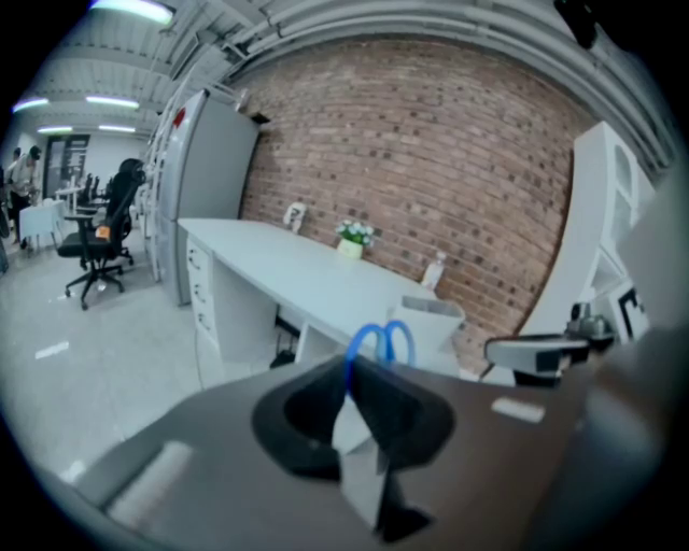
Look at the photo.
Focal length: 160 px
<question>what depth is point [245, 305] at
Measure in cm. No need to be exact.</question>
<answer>81 centimetres.</answer>
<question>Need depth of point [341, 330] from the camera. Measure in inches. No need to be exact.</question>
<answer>11 inches.</answer>
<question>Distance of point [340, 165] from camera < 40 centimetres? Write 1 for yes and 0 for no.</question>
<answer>0</answer>
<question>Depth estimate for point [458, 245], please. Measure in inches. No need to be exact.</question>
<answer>27 inches.</answer>
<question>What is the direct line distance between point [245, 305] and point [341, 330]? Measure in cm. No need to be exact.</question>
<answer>76 centimetres.</answer>
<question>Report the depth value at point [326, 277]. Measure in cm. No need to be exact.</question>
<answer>49 centimetres.</answer>
